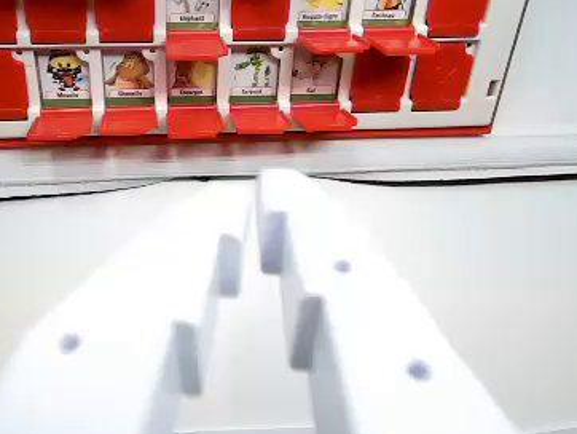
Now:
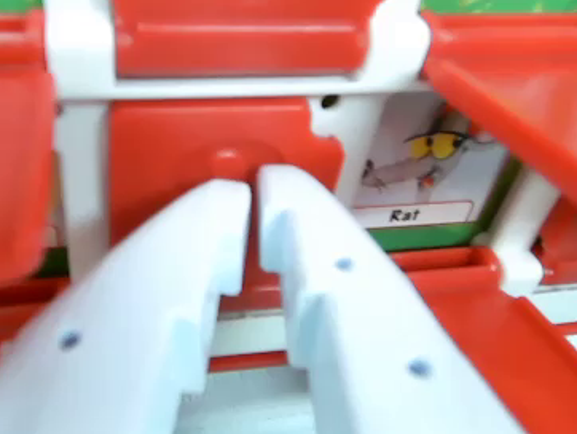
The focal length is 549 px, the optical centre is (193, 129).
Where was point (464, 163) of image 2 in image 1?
[325, 72]
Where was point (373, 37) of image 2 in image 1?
[286, 31]
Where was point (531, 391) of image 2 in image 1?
[336, 121]
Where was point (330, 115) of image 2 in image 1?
[281, 52]
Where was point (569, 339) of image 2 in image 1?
[378, 140]
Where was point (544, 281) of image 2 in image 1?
[355, 109]
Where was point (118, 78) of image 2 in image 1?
[232, 41]
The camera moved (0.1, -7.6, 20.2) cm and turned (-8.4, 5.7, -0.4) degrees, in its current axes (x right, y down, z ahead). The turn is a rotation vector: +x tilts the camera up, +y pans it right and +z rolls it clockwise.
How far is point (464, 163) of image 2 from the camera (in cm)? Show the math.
Same point in image 1: (325, 72)
Lens distortion: small
Corrected for the turn = (325, 72) rotated by (8.4, -5.7, 0.4) degrees = (272, -9)
Parallax in x = 272 - 464 = -192 px
Pixels from centre = 272 - 193 = 79 px
Depth = (focal length × move right - pixels from centre × move ahead) / parallax = (549 × 0.1 - 79 × 20.2) / (-192) = (54.9 - 1595.8) / (-192) = -1540.9 / (-192) = 8.0 cm
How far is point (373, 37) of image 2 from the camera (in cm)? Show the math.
Same point in image 1: (286, 31)
Lens distortion: small
Corrected for the turn = (286, 31) rotated by (8.4, -5.7, 0.4) degrees = (234, -53)
Parallax in x = 234 - 373 = -139 px
Pixels from centre = 234 - 193 = 41 px
Depth = (focal length × move right - pixels from centre × move ahead) / parallax = (549 × 0.1 - 41 × 20.2) / (-139) = (54.9 - 828.2) / (-139) = -773.3 / (-139) = 5.6 cm
